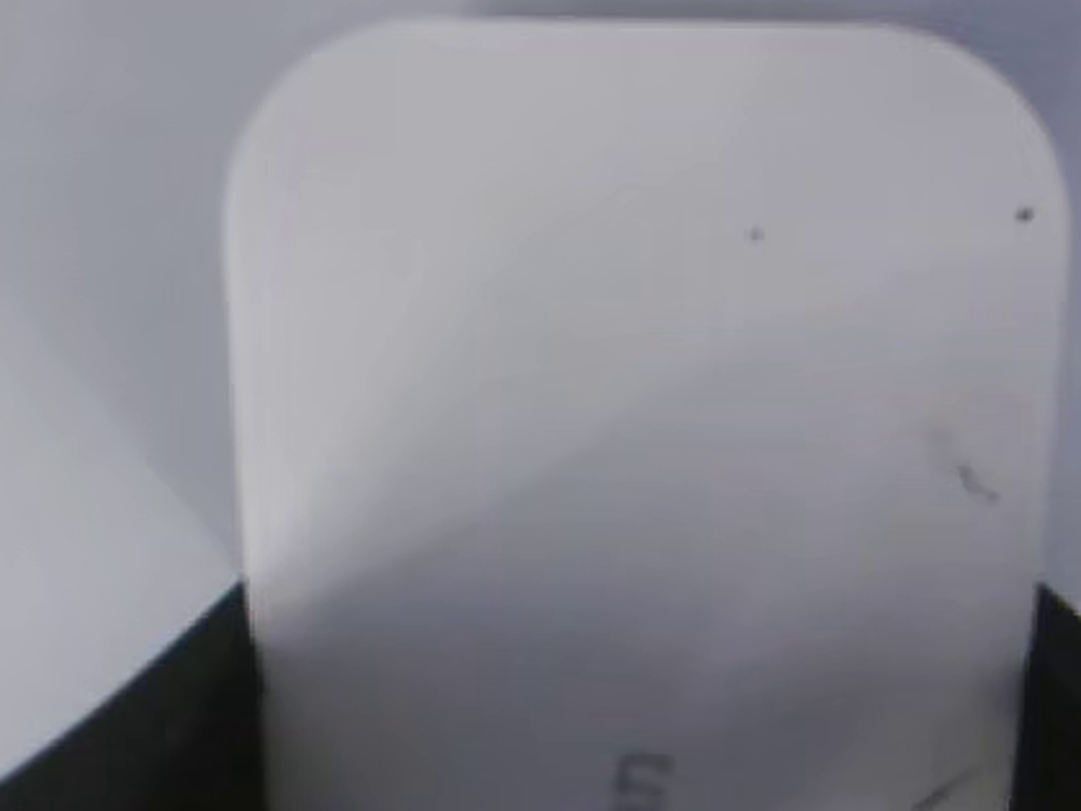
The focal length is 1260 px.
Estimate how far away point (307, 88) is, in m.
0.092
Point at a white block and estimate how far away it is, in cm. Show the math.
Pixel: (642, 503)
Edge pixels: (243, 531), (1041, 531)
Size in pixels = 1041 − 243 = 798 px
True size ≈ 6.2 cm
Depth = focal length × true size / size in pixels = 1260 × 6.2 / 798 = 9.8 cm
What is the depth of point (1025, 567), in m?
0.097
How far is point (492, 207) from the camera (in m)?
0.093
